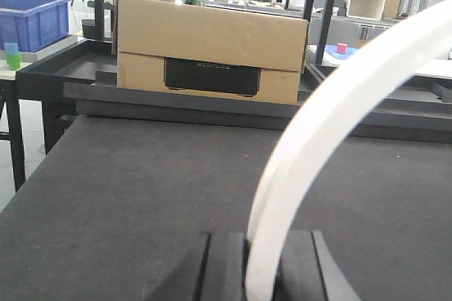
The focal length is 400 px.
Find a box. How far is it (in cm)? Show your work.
Location: (188, 50)
Endpoints: (118, 41), (302, 61)
Size in the image = √((302 − 118)² + (61 − 41)²) = 185 px
Real size ≈ 45.0 cm
Distance = focal length × real size ÷ size in the image = 400 × 45.0 ÷ 185 = 97.3 cm
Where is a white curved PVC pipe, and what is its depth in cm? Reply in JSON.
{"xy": [388, 60], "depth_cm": 8.4}
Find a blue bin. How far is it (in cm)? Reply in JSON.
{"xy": [33, 17], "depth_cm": 149.4}
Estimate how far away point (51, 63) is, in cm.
149.9
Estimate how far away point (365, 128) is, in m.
1.094
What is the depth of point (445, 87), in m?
2.134
